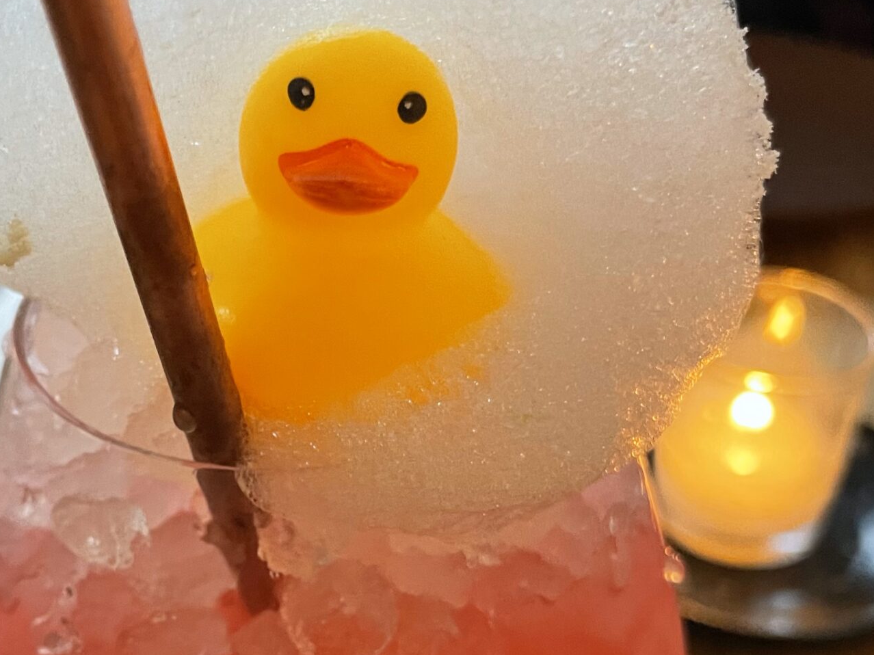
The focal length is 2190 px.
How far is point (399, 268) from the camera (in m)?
0.264
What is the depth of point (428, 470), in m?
0.259
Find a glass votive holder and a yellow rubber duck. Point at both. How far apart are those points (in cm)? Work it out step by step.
Glass votive holder: pixel (769, 424), depth ≈ 45.3 cm
Yellow rubber duck: pixel (344, 228), depth ≈ 26.4 cm
Gap across the image ≈ 9.2 cm
Depth gap = 45.3 - 26.4 = 18.9 cm
Distance = sqrt(gap across the image^2 + depth gap^2) = sqrt(9.2^2 + 18.9^2) = 21.0 cm
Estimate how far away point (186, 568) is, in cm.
27.6
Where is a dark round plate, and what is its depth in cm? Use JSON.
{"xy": [848, 560], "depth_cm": 45.8}
